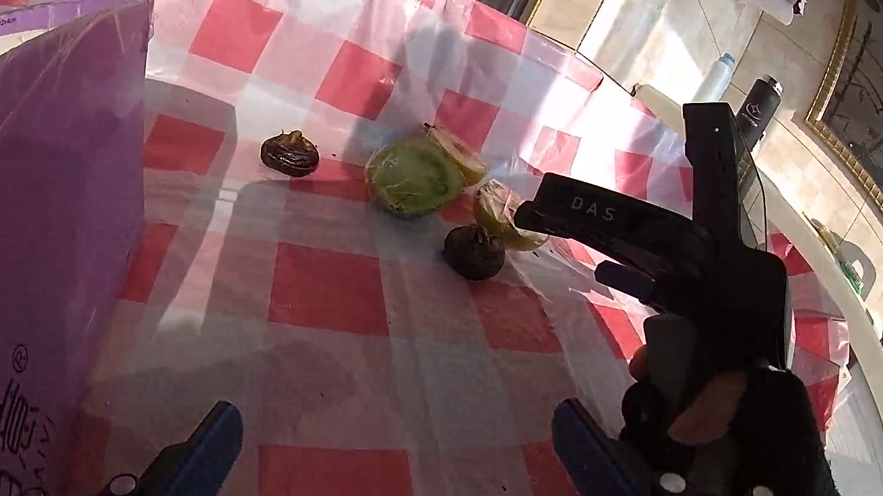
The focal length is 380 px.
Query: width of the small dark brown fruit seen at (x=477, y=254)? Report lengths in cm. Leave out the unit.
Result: 3.8
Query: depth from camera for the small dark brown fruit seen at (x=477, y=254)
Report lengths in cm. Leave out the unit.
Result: 22.4
